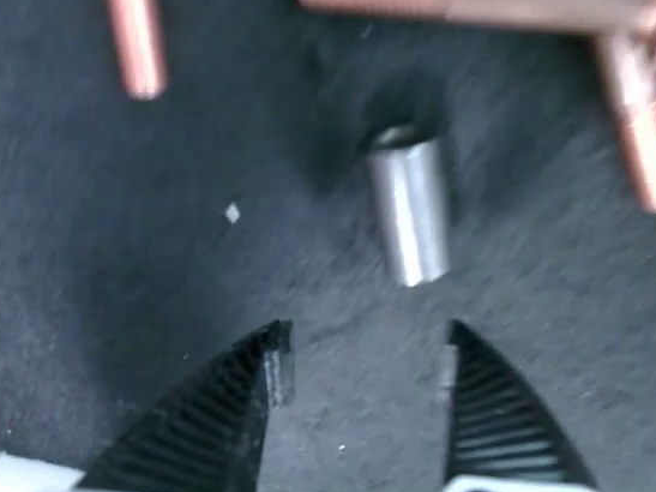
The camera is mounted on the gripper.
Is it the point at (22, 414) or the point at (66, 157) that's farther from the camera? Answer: It would be the point at (22, 414).
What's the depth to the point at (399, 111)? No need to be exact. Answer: Looks like 127 mm.
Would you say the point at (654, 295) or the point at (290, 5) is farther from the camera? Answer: the point at (654, 295)
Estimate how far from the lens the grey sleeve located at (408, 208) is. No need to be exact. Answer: It's roughly 124 mm from the lens.
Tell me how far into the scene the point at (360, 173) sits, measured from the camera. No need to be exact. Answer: I'd estimate 136 mm.
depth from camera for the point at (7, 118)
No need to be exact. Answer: It's about 139 mm away.
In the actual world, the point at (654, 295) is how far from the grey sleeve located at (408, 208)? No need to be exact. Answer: That's roughly 77 mm.
